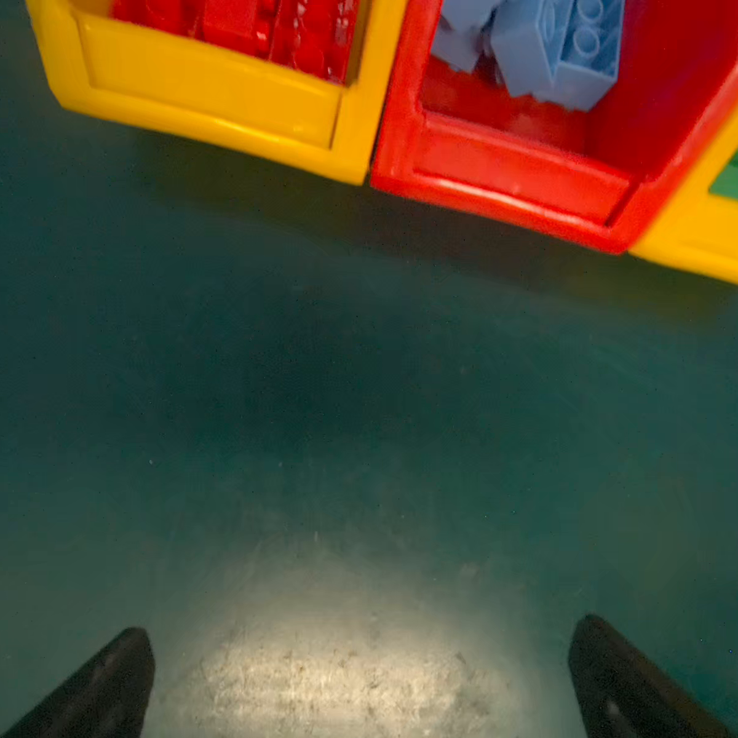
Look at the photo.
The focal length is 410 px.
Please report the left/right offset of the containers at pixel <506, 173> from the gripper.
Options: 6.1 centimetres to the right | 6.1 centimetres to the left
6.1 centimetres to the right
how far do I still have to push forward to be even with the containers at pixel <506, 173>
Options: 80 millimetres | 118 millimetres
118 millimetres
